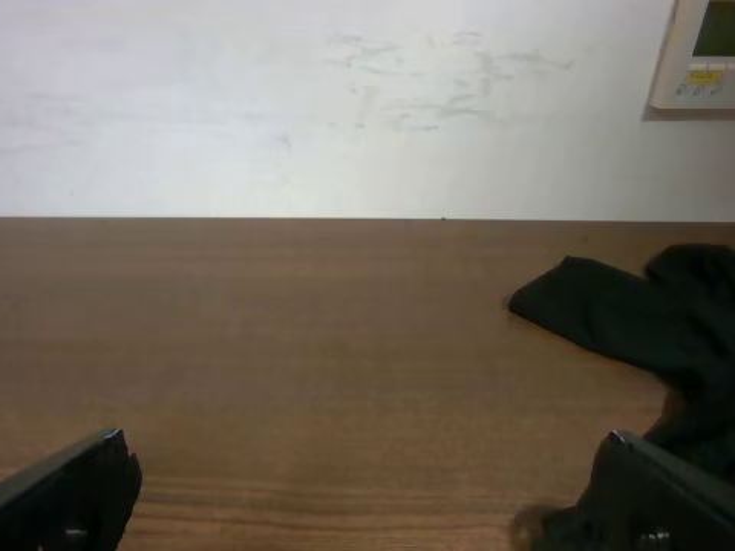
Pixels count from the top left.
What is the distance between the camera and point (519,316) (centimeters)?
around 44.0 cm
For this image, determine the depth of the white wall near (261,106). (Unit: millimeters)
around 564 mm
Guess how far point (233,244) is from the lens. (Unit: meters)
around 0.557 m
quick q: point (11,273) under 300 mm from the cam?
nope
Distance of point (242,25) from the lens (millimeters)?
around 523 mm
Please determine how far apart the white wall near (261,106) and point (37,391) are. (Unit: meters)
around 0.367 m
